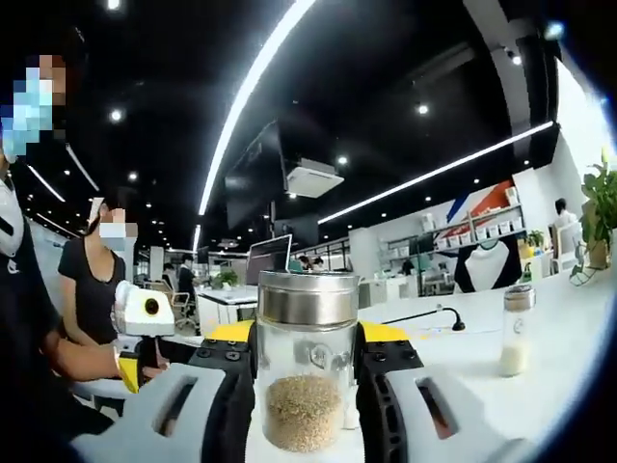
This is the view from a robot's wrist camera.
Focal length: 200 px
From the viewpoint, the spot at 404,244 is farther than the spot at 367,299 by approximately 5.5 ft.
The camera depth at the steel lid near 308,301 is 0.3 ft.
The spot at 296,164 lies at a distance from the spot at 441,163 of about 9.7 ft.
The Euclidean distance from the spot at 404,244 to the steel lid near 308,301 measures 18.5 ft.
The offset in depth of the spot at 441,163 relative to the spot at 286,185 is 8.7 ft.
